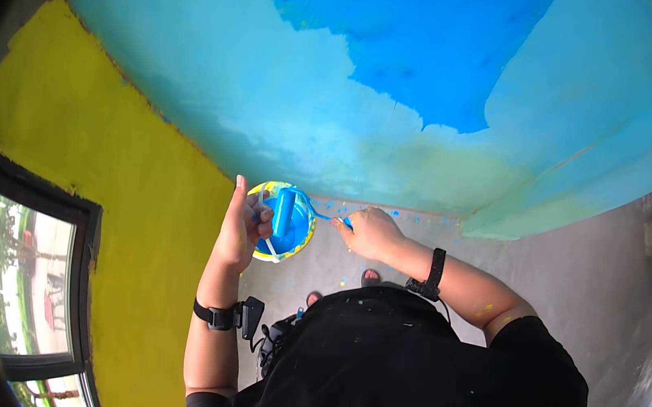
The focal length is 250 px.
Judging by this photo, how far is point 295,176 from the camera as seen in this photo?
4.390ft

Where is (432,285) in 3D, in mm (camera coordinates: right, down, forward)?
(173, 135, 366)

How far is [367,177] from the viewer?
1193mm

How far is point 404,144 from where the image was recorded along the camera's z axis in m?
0.814

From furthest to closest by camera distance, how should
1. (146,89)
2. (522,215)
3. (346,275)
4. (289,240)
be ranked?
1. (346,275)
2. (522,215)
3. (146,89)
4. (289,240)

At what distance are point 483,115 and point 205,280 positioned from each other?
744mm

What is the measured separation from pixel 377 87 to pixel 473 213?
116.5 cm

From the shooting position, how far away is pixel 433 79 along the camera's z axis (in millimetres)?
495

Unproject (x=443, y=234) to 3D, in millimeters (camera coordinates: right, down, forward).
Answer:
(806, 219, 1579)

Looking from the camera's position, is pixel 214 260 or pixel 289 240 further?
pixel 289 240

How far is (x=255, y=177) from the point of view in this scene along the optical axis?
1.474 meters

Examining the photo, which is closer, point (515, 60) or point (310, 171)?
point (515, 60)

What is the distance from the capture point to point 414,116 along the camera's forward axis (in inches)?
25.46

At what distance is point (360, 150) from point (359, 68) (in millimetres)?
424

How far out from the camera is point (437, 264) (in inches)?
14.28

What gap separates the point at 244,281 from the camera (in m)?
1.544

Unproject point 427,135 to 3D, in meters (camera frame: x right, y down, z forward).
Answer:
(0.325, -0.218, 0.732)

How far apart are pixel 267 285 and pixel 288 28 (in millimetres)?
1480

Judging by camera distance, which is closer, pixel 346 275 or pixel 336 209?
pixel 346 275

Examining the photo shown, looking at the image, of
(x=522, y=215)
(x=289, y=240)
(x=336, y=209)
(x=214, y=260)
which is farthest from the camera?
(x=336, y=209)

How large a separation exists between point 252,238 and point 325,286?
4.039 ft

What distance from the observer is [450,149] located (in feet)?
2.582

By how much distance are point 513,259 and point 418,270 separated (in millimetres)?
1641
